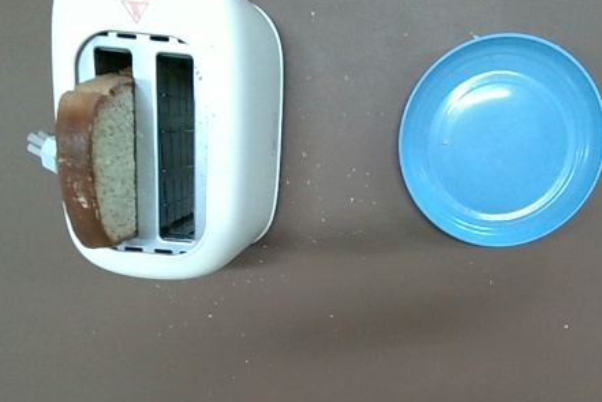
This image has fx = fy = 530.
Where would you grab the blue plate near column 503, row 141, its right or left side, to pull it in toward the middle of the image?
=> left
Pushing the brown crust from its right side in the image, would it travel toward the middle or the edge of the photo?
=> the edge
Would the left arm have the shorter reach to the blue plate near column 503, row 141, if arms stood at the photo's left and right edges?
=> no
